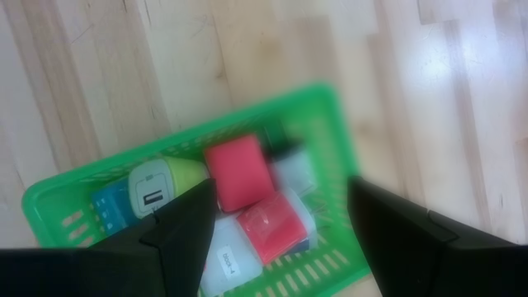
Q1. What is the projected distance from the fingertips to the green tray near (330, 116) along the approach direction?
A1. Approx. 5.3 cm.

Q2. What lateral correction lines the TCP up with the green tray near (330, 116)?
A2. Right by 2.8 cm.

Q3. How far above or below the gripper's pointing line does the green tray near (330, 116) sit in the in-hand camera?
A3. Up by 1.8 cm.

